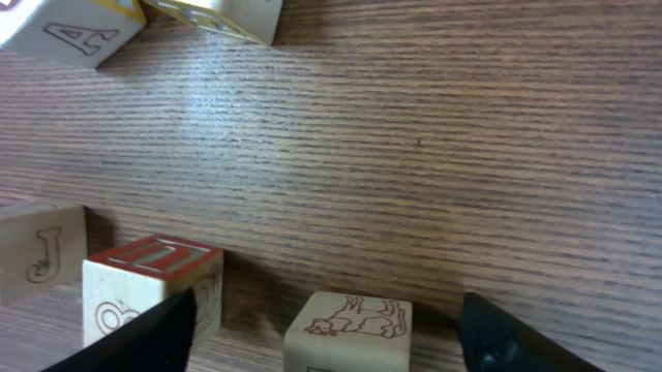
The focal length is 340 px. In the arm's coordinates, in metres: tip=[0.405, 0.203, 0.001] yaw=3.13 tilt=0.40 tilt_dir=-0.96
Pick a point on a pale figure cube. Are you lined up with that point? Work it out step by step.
Pale figure cube: at (348, 336)
Where the gripper would land: (327, 308)
Error right in the picture ≈ 0.008 m
Error up in the picture ≈ -0.001 m
Picture right, in the arm's axes = (cos(yaw), sin(yaw)) = (cos(3.13), sin(3.13)) = (-1.000, 0.012)
Picture up, in the arm's axes = (-sin(yaw), cos(yaw)) = (-0.012, -1.000)
Move = error right × picture right + error up × picture up = 0.008 × (-1.000, 0.012) + (-0.001) × (-0.012, -1.000) = (-0.008, 0.001) m
Goal = tip + move = (0.405, 0.203) + (-0.008, 0.001) = (0.397, 0.204) m
Length of the move = √((-0.008)² + 0.001²) = 0.008 m
Lined up (within 0.02 m)? 0.008 < 0.02, so yes
